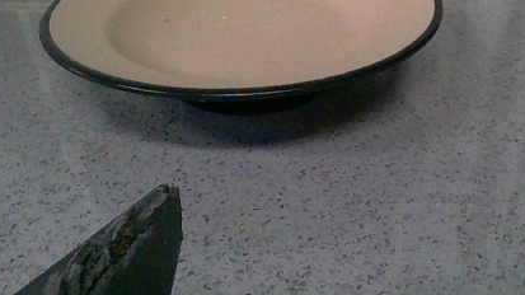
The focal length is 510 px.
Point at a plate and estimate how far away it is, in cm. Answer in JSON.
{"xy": [216, 24], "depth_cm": 34.1}
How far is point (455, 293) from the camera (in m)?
0.18
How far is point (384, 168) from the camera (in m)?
0.24
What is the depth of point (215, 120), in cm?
27.5
